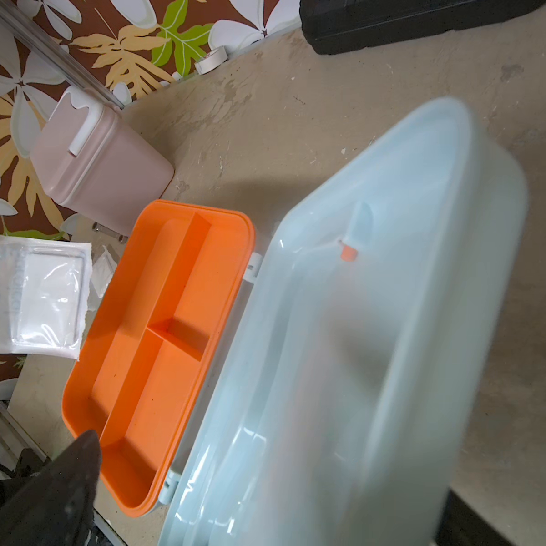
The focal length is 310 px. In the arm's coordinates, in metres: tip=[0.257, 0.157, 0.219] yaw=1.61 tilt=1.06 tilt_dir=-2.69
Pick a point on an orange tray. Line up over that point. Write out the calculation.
Orange tray: at (135, 381)
Spot straight below the gripper: (382, 441)
Gap right in the image ≈ -0.169 m
Gap up in the image ≈ 0.043 m
Image right, in the arm's axes = (cos(yaw), sin(yaw)) = (cos(1.61), sin(1.61)) = (-0.039, 0.999)
Image up, in the arm's axes = (-sin(yaw), cos(yaw)) = (-0.999, -0.039)
Move = gap right × image right + gap up × image up = -0.169 × (-0.039, 0.999) + 0.043 × (-0.999, -0.039) = (-0.036, -0.171) m
Target = tip + move = (0.257, 0.157) + (-0.036, -0.171) = (0.221, -0.014) m
Length of the move = √((-0.036)² + (-0.171)²) = 0.175 m
Lined up already (within 0.02 m)? 0.175 ≥ 0.02, so no
